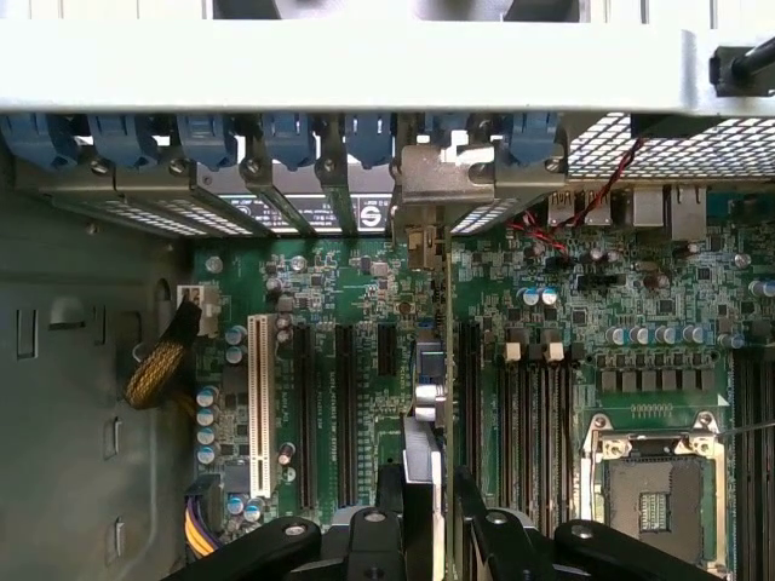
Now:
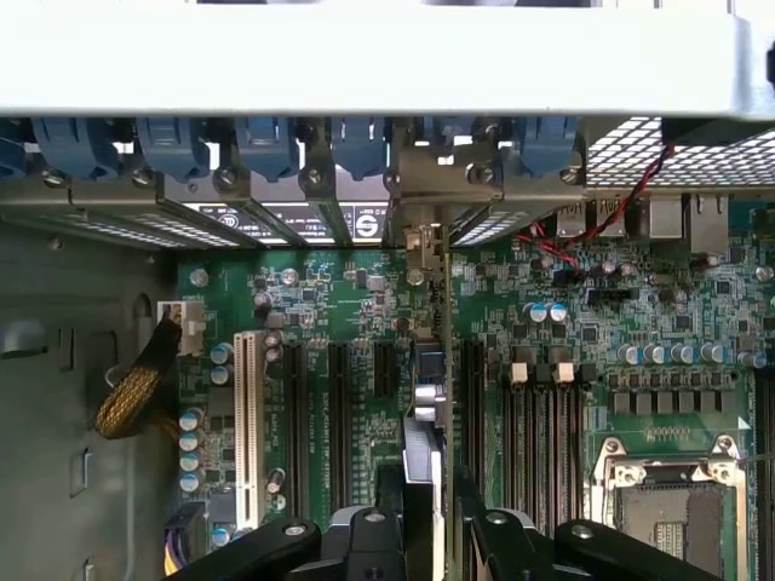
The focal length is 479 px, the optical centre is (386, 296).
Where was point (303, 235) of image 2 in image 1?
[312, 224]
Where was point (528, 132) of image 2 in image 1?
[515, 126]
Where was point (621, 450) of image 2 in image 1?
[609, 426]
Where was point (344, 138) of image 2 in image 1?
[356, 132]
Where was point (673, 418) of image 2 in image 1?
[657, 395]
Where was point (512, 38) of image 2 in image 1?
[498, 47]
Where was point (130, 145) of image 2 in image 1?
[167, 138]
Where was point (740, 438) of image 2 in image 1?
[719, 414]
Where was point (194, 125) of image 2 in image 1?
[225, 120]
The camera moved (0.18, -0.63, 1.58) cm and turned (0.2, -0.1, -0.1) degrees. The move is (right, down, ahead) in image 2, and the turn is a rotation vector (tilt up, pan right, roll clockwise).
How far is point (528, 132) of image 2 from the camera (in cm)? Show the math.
Match in image 1: (515, 126)
Lens distortion: small
Without the rotation = (515, 126) rotated by (-0.2, 0.1, 0.1) degrees = (516, 128)
Shift in x = 516 - 528 = -12 px
Pixels from centre = 516 - 386 = 130 px
Depth = (focal length × move right - pixels from centre × move ahead) / shift = (479 × 0.18 - 130 × 1.58) / (-12) = (86.22 - 205.4) / (-12) = -119.18 / (-12) = 9.9 cm
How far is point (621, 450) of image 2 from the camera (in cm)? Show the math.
Match in image 1: (609, 426)
Lens distortion: small
Without the rotation = (609, 426) rotated by (-0.2, 0.1, 0.1) degrees = (610, 428)
Shift in y = 428 - 450 = -22 px
Pixels from centre = 428 - 296 = 132 px
Depth = (focal length × move down - pixels from centre × move ahead) / shift = (479 × (-0.63) - 132 × 1.58) / (-22) = (-301.77 - 208.56) / (-22) = -510.33 / (-22) = 23.2 cm
